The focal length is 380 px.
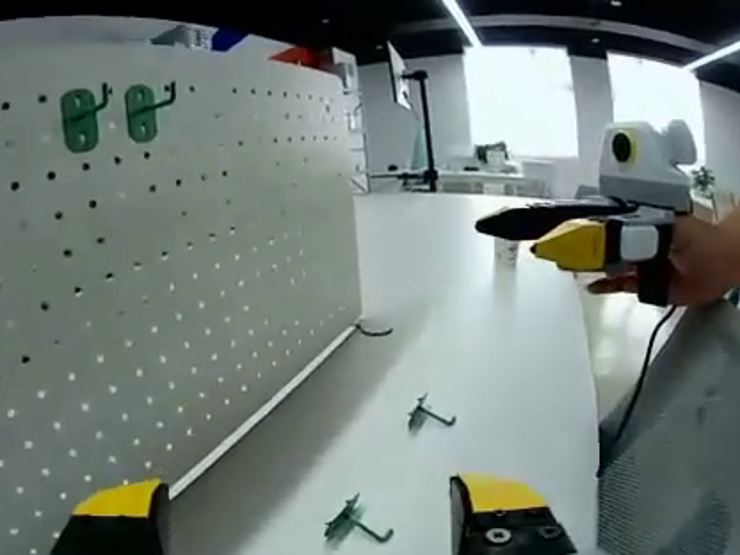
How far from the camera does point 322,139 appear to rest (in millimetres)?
443

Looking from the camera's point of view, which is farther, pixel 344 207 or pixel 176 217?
pixel 344 207

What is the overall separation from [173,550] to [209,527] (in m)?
0.038

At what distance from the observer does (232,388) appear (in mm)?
332

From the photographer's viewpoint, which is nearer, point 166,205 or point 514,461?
point 166,205

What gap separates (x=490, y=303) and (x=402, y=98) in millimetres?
1754

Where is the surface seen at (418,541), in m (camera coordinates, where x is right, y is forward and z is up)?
(0.045, 0.231, -0.195)

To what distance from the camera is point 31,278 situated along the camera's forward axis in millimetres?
154

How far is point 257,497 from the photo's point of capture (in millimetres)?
271

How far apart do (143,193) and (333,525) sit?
0.284 m

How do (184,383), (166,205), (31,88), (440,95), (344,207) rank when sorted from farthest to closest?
(440,95), (344,207), (184,383), (166,205), (31,88)

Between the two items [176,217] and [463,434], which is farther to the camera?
[463,434]

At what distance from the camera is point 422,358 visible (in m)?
0.485

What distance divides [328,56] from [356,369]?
501.4cm

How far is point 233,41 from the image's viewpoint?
3.300 m

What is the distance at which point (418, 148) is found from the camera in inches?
88.64

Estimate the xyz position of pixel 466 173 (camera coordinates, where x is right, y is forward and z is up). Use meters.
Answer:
(0.962, 3.492, 1.008)

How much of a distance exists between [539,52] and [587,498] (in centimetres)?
599.3

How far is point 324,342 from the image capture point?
19.40 inches

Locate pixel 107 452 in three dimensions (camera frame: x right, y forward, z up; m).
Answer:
(-0.189, 0.204, -0.128)

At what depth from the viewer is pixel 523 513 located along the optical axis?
0.243ft

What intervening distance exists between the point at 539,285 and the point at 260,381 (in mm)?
574

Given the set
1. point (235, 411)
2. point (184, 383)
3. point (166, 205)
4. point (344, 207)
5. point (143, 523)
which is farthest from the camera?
point (344, 207)
